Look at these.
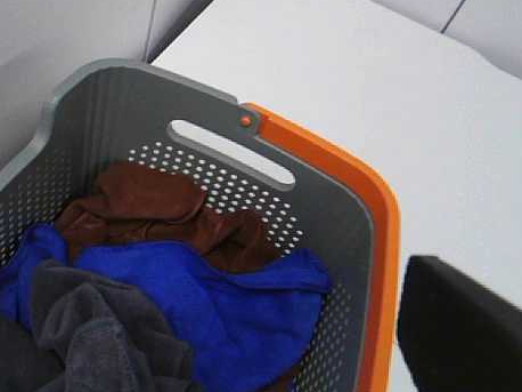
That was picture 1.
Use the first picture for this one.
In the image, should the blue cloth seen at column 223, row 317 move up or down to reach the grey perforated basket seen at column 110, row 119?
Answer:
up
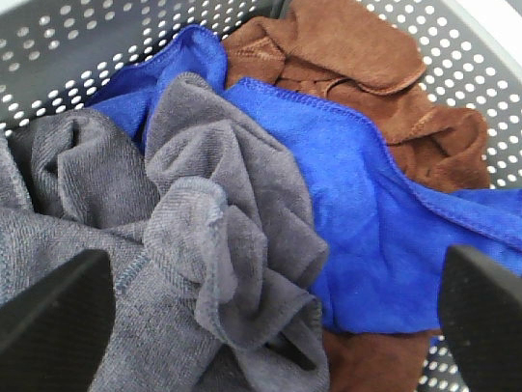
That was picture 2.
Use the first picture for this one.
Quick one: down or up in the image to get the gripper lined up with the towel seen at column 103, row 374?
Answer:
down
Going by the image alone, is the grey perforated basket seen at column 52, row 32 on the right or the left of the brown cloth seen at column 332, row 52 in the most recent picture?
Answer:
left
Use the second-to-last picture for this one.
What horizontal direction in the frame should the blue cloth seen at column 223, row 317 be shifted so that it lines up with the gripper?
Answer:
left
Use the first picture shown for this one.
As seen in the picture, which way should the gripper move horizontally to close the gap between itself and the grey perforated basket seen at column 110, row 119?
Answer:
left
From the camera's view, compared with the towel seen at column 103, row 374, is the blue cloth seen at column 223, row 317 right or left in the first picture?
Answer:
right
